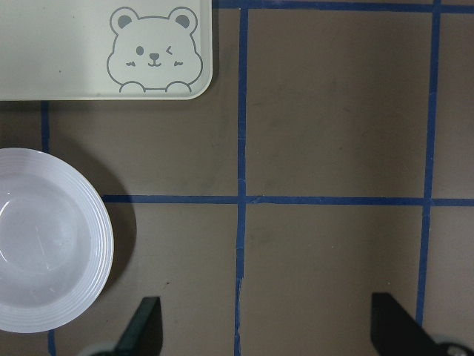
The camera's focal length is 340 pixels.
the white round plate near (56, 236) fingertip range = 35.6 cm
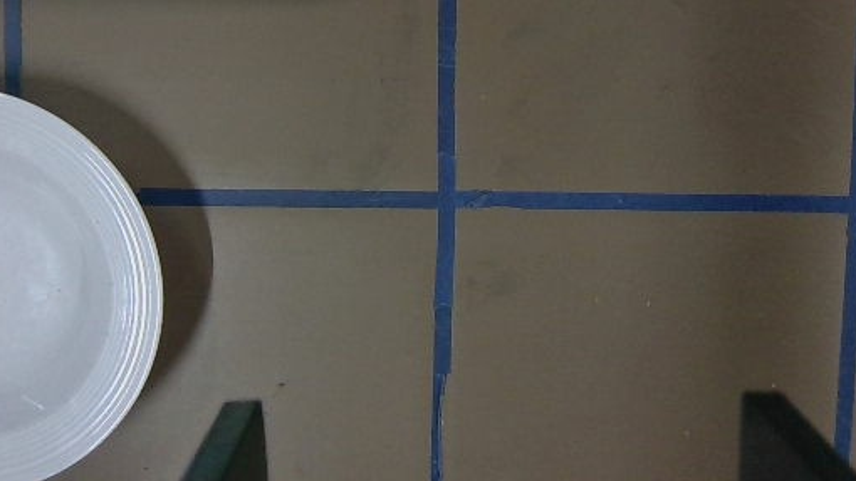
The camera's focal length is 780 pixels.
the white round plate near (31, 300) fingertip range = 36.8 cm
